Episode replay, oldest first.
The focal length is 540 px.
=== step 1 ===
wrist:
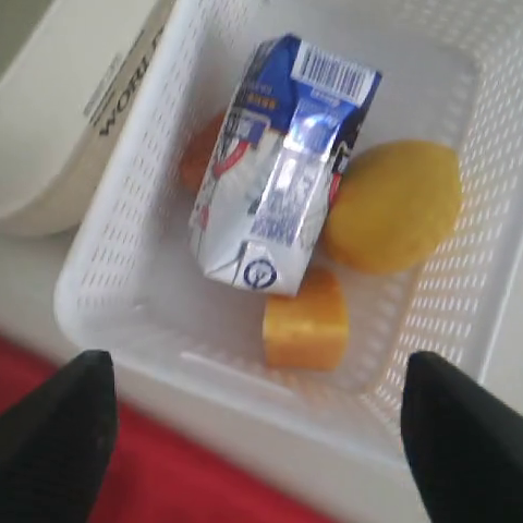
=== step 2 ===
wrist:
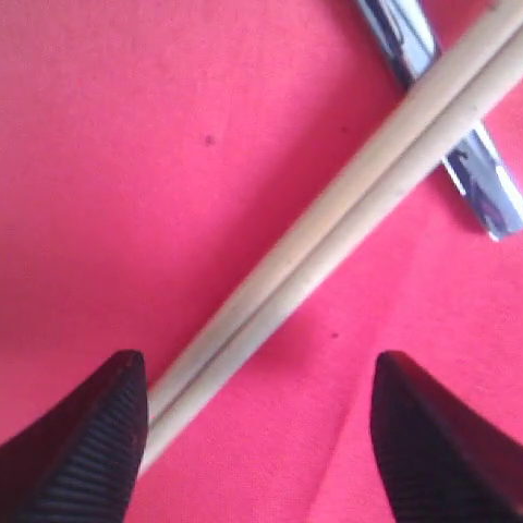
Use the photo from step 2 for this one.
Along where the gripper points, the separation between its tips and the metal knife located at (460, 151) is 13 mm.
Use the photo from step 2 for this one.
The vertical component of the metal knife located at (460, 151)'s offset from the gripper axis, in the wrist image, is 51 mm up.
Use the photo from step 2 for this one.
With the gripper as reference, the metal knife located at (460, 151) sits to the right.
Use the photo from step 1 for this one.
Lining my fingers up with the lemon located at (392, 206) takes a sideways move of 56 mm to the right.
